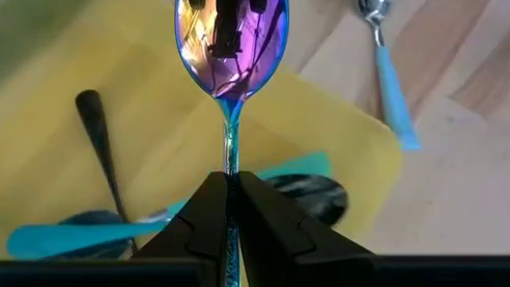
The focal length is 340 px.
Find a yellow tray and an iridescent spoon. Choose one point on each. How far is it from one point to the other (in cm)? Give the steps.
Yellow tray: at (1, 126), depth ≈ 25.9 cm
Iridescent spoon: at (231, 21), depth ≈ 9.3 cm
Gap across the image ≈ 16.7 cm
Depth gap = 25.9 - 9.3 = 16.6 cm
Total distance = √(gap across the image² + depth gap²) = √(16.7² + 16.6²) = 23.5 cm
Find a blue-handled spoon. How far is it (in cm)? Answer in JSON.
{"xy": [383, 63], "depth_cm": 25.2}
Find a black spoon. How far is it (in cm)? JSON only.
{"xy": [91, 115], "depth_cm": 25.4}
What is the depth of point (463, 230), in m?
0.213
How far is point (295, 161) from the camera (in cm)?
23.1
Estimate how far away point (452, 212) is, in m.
0.217
